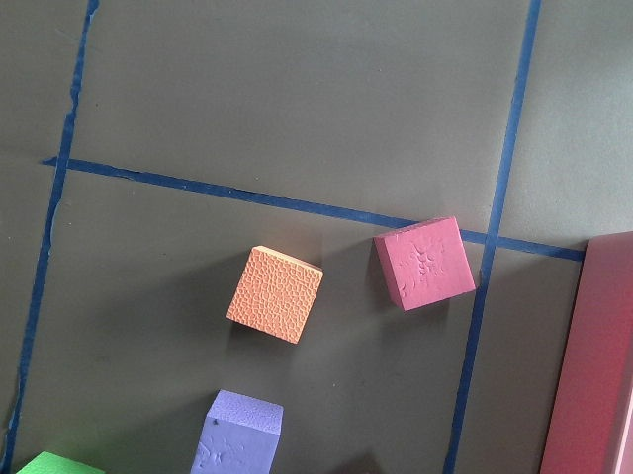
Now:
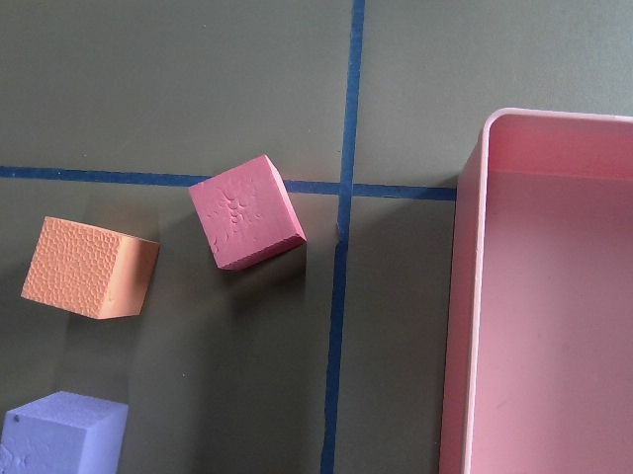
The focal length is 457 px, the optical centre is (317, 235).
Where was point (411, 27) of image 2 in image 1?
[566, 102]
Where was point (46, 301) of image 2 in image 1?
[250, 324]
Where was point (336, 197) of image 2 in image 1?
[482, 246]
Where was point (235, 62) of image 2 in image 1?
[405, 110]
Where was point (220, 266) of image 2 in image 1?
[405, 308]
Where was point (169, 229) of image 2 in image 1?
[331, 257]
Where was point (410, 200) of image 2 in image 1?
[544, 257]
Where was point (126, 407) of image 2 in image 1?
[282, 409]
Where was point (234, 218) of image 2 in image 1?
[422, 269]
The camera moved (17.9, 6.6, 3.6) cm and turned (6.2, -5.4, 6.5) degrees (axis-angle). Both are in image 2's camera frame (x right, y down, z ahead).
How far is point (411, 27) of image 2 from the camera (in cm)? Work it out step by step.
Match in image 1: (566, 102)
Lens distortion: small
Corrected for the turn = (566, 102) rotated by (-6.2, 5.4, -6.5) degrees = (602, 118)
Disparity in x = 602 - 411 = 191 px
Pixels from centre = 602 - 317 = 285 px
Depth = (focal length × move right - pixels from centre × move ahead) / disparity = (457 × 17.9 - 285 × 3.6) / 191 = (8180.3 - 1026) / 191 = 7154.3 / 191 = 37.5 cm
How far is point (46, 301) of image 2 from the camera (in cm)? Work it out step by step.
Match in image 1: (250, 324)
Lens distortion: small
Corrected for the turn = (250, 324) rotated by (-6.2, 5.4, -6.5) degrees = (306, 380)
Disparity in x = 306 - 46 = 260 px
Pixels from centre = 306 - 317 = -11 px
Depth = (focal length × move right - pixels from centre × move ahead) / disparity = (457 × 17.9 - (-11) × 3.6) / 260 = (8180.3 - (-39.6)) / 260 = 8219.9 / 260 = 31.6 cm
